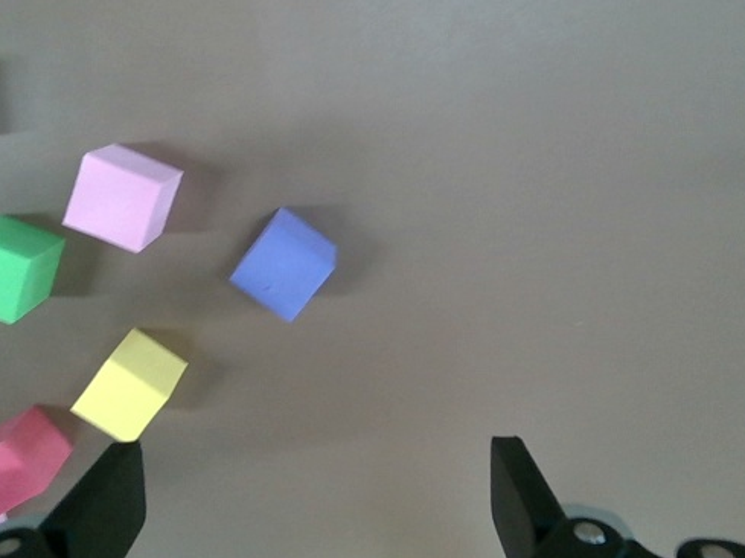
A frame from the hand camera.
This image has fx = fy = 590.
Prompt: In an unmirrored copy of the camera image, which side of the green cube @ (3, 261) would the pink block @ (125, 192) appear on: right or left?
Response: right

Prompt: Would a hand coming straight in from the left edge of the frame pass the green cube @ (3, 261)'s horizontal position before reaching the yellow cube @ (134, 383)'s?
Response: yes

